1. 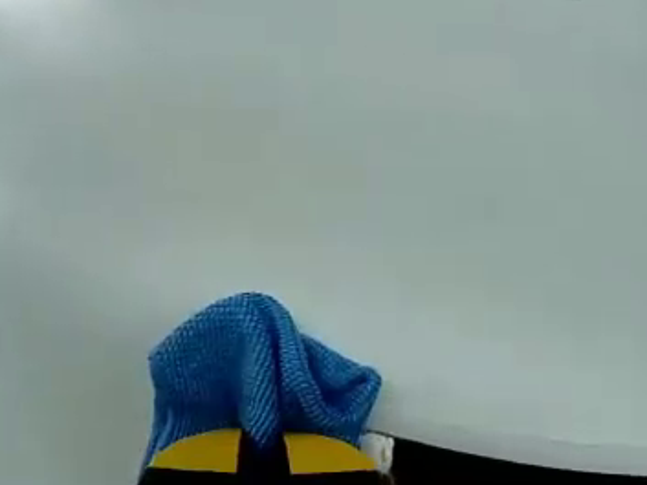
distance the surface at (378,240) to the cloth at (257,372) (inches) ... 2.9
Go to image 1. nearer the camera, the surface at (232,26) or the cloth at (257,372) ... cloth at (257,372)
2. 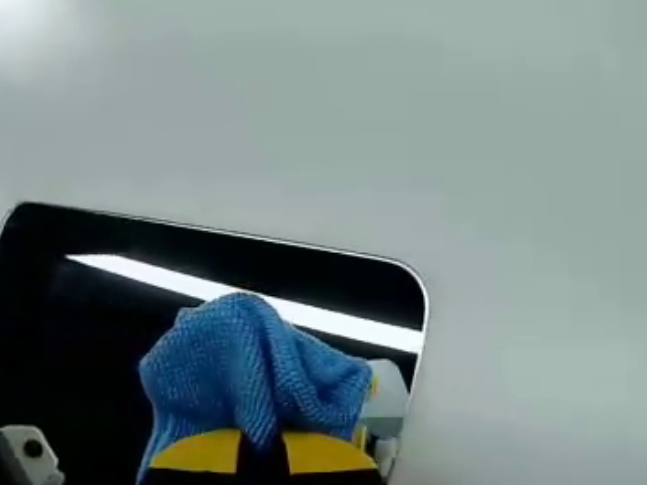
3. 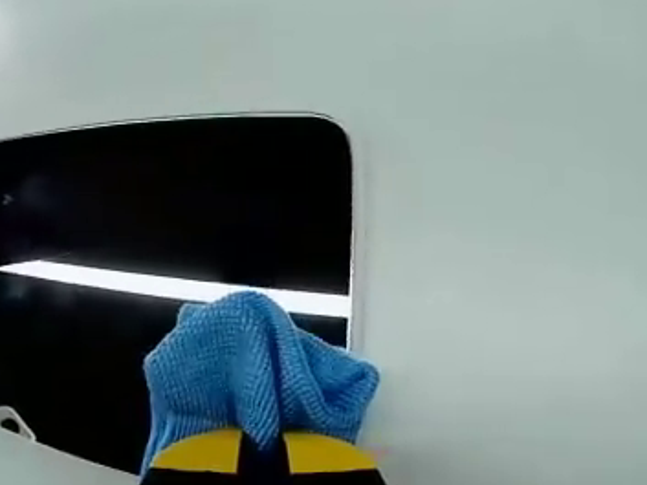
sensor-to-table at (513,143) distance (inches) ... 6.7
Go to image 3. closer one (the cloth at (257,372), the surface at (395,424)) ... cloth at (257,372)
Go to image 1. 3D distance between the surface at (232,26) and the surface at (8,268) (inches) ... 7.5
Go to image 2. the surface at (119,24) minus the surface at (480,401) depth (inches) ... 4.3
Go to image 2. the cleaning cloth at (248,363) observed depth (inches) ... 4.1
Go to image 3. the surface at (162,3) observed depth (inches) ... 8.2
